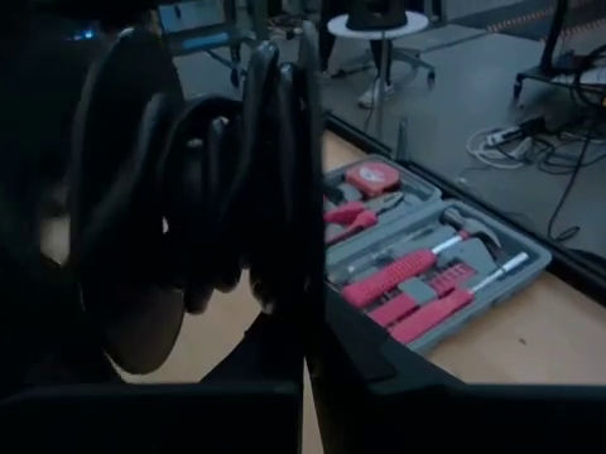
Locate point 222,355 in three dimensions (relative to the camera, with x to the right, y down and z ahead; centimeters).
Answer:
(-7.1, 11.3, 35.6)

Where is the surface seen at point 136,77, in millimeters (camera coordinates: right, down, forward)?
(-38, -34, 90)

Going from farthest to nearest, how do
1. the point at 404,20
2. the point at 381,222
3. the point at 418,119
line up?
the point at 418,119, the point at 404,20, the point at 381,222

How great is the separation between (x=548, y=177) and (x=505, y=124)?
57.5 cm

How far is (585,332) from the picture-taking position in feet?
1.210

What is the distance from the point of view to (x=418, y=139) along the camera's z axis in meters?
2.351

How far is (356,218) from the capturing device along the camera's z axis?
46.5 centimetres

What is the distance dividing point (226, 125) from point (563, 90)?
3.096 metres

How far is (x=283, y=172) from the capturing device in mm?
83

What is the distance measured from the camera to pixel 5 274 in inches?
3.92

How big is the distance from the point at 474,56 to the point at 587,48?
2.615 feet

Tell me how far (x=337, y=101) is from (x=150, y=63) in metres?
2.856

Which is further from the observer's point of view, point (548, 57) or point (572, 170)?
point (548, 57)

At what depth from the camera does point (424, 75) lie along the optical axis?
10.229ft

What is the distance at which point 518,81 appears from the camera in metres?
2.693

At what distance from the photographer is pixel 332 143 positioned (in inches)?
25.43

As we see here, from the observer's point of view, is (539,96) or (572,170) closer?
(572,170)

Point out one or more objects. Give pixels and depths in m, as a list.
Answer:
- coil (282, 309): 0.085 m
